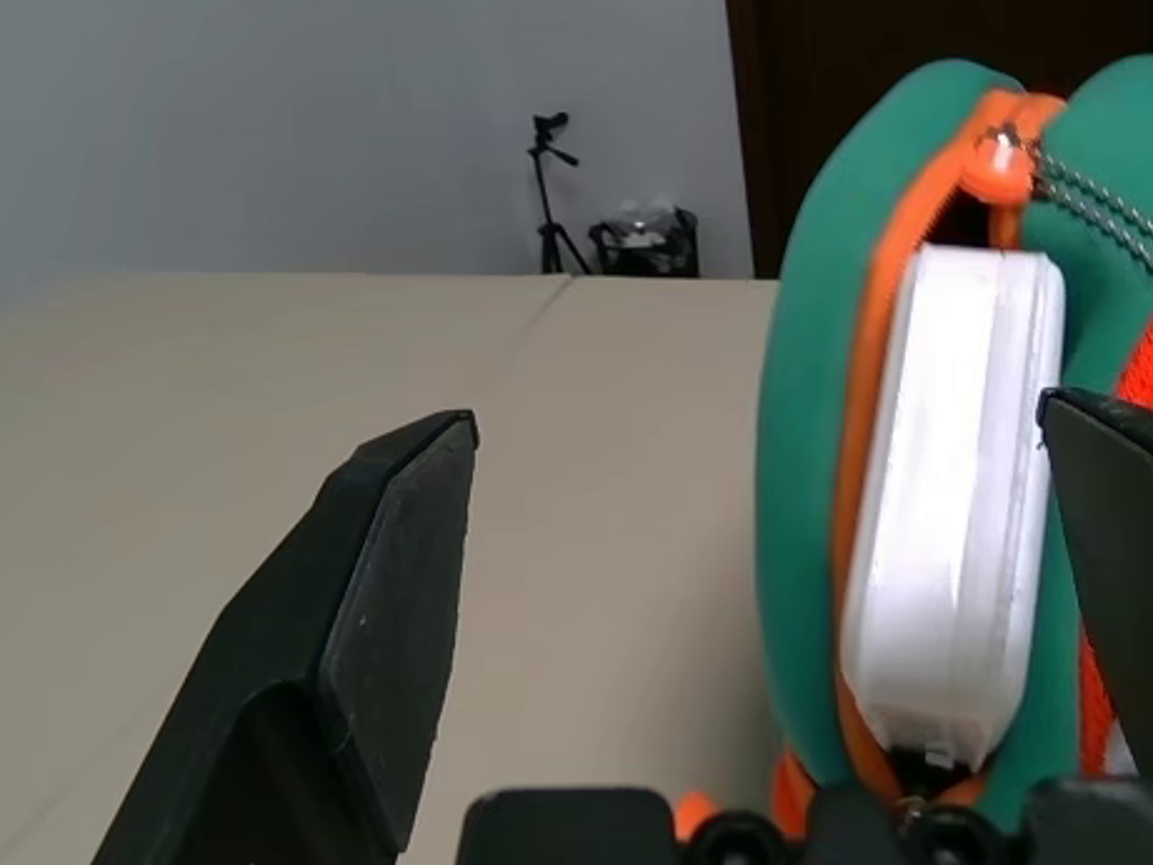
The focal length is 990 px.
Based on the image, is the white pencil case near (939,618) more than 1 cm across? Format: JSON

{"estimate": true}

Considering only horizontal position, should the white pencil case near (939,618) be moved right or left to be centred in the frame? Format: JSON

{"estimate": "left"}

